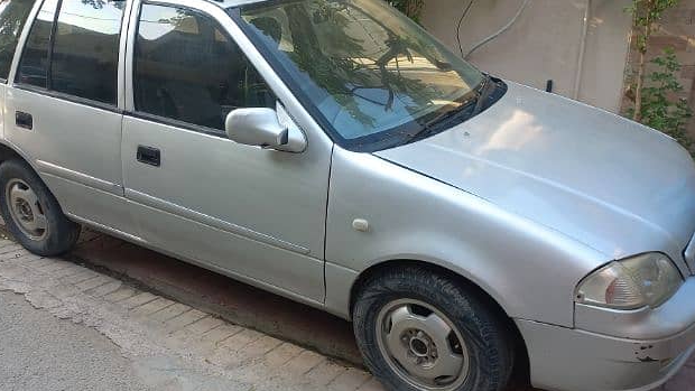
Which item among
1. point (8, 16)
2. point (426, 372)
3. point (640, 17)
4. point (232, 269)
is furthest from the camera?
point (640, 17)

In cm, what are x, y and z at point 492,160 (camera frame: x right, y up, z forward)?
(63, 15, 302)

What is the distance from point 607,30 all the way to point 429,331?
3.80 meters

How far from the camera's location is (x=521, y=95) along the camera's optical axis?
4.01 meters

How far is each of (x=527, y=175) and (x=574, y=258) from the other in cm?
48

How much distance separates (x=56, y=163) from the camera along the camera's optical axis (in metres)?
4.21

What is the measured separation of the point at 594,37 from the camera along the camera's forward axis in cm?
581

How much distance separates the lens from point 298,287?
11.1ft

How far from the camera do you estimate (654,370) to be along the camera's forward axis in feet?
8.67

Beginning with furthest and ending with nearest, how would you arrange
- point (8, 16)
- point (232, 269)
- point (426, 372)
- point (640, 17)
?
point (640, 17), point (8, 16), point (232, 269), point (426, 372)

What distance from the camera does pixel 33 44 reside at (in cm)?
430

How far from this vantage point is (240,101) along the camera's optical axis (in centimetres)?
341

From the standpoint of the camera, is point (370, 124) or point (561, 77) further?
point (561, 77)

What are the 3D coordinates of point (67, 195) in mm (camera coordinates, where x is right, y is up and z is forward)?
(-1738, 0, 4271)

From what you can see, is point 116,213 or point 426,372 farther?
point 116,213

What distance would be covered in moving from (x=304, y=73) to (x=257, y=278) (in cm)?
107

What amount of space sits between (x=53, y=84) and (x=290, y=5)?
5.21 feet

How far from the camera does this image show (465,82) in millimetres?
3957

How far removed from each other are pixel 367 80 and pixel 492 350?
1490 mm

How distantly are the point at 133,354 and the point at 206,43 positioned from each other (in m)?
1.66

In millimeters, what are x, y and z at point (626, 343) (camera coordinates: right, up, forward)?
(1019, -542, 2576)

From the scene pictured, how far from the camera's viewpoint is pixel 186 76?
360 centimetres

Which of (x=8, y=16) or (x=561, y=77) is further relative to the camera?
(x=561, y=77)
